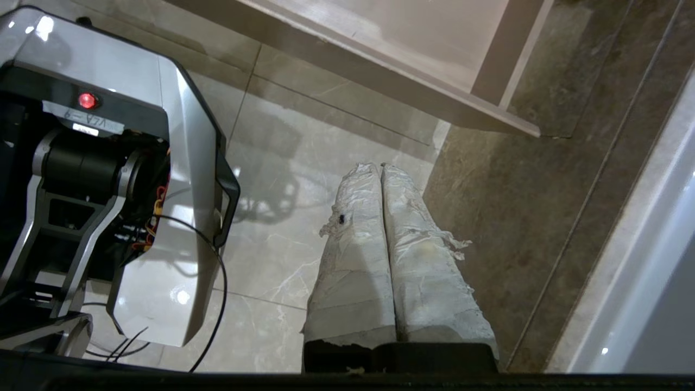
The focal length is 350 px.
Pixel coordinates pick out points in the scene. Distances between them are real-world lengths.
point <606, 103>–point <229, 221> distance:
740 millimetres
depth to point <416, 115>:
990 millimetres
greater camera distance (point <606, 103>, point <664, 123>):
Point <606, 103>
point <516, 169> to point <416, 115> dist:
350 millimetres
